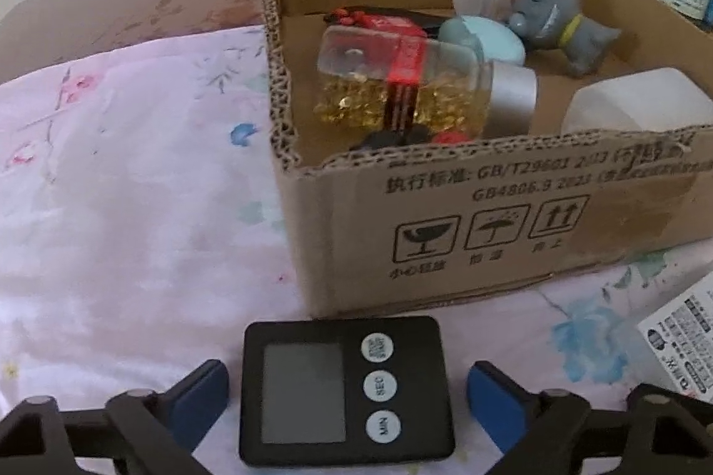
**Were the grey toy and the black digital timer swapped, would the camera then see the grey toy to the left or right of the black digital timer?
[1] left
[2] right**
1

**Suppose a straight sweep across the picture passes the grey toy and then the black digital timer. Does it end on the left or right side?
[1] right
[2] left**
2

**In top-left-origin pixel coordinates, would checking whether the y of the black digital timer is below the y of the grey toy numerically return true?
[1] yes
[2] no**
2

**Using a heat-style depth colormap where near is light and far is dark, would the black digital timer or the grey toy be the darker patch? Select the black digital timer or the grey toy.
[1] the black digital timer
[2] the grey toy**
2

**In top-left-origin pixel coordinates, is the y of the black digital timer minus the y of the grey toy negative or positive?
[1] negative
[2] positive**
2

